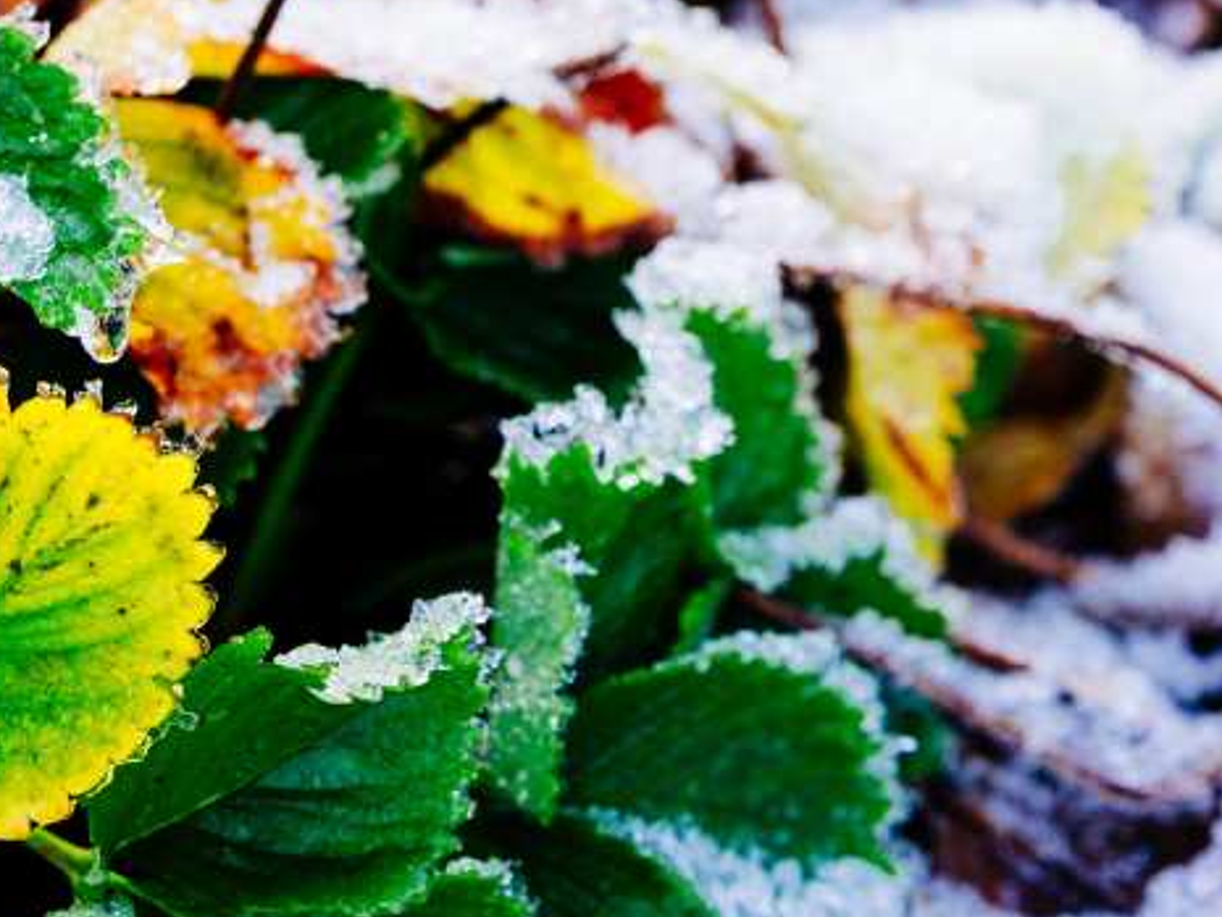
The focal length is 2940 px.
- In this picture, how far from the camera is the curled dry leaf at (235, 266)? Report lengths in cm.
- ~23.3 centimeters
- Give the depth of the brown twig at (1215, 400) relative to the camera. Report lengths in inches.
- ~10.5 inches
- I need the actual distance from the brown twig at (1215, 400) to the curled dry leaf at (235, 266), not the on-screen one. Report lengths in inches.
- ~3.7 inches
